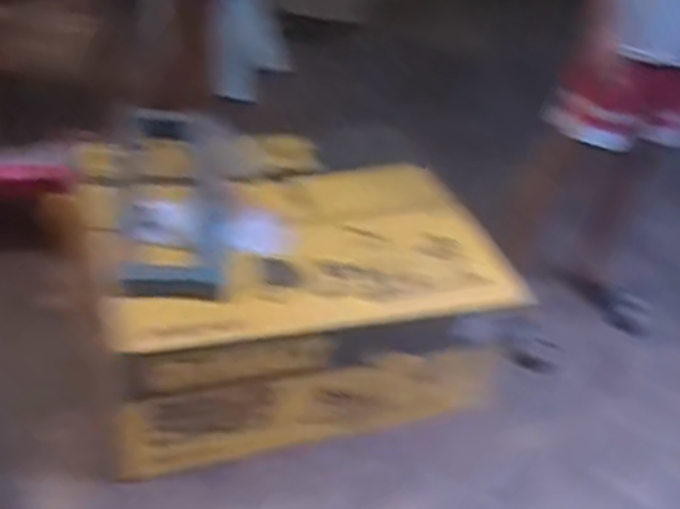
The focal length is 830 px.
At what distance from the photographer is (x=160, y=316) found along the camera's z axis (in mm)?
1516

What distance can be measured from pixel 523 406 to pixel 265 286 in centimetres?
81.4

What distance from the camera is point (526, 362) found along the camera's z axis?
7.296 feet

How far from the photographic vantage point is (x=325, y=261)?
1784 mm

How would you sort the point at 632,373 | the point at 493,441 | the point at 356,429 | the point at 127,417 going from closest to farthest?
the point at 127,417
the point at 356,429
the point at 493,441
the point at 632,373

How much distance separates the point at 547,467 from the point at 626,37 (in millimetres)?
1036

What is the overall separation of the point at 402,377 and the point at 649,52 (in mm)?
958

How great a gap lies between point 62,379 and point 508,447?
3.418 ft

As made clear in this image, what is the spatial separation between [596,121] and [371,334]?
818 millimetres

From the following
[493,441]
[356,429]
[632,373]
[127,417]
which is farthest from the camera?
[632,373]

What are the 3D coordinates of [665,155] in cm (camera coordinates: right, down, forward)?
(92.3, -28.0, 232.1)

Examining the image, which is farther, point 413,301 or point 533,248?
point 533,248

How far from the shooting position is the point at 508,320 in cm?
177.9

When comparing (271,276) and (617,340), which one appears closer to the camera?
(271,276)

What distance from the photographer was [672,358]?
91.02 inches

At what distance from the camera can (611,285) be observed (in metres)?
2.343

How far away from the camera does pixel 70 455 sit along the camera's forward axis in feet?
5.358

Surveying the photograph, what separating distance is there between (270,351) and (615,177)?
1232mm

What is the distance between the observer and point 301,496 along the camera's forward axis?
1.763 meters

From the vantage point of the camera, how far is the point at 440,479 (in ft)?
6.156

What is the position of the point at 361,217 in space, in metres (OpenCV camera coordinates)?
(0.050, -0.086, 1.914)

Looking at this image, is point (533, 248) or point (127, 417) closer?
point (127, 417)

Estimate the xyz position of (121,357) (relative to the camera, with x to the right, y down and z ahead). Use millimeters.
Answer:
(-395, 187, 1529)
